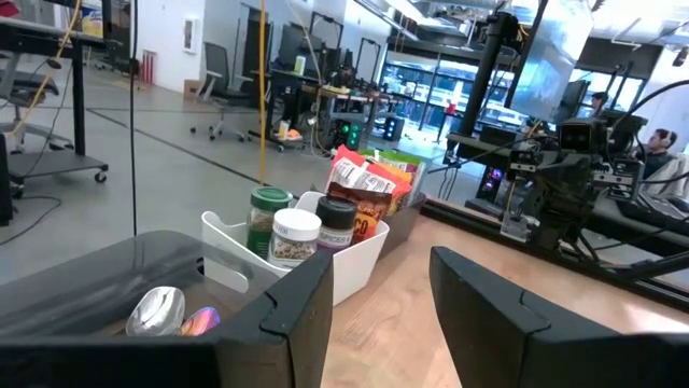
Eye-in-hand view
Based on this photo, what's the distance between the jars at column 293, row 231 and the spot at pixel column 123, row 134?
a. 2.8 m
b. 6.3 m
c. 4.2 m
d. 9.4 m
c. 4.2 m
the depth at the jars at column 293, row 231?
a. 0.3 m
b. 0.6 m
a. 0.3 m
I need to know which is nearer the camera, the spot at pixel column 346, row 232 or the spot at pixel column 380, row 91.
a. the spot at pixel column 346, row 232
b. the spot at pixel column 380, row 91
a. the spot at pixel column 346, row 232
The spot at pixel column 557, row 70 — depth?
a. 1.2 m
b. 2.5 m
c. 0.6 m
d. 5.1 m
a. 1.2 m
